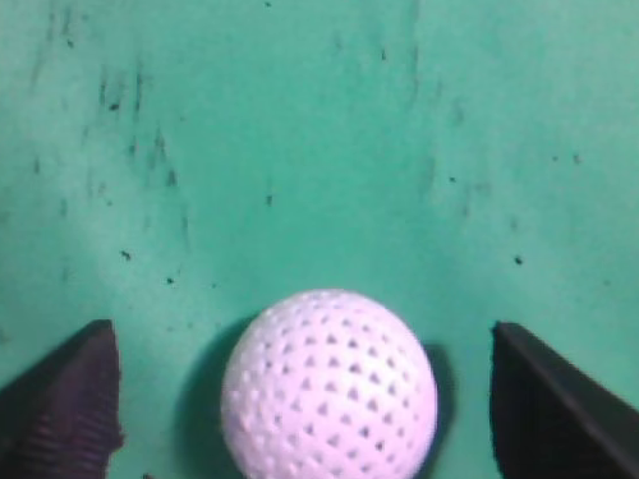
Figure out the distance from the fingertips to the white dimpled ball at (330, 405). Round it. The fingertips are 2 centimeters from the white dimpled ball at (330, 405).
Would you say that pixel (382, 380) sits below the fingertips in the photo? Yes.
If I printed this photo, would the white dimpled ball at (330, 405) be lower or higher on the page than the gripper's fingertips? In the photo, the white dimpled ball at (330, 405) appears lower than the gripper's fingertips.
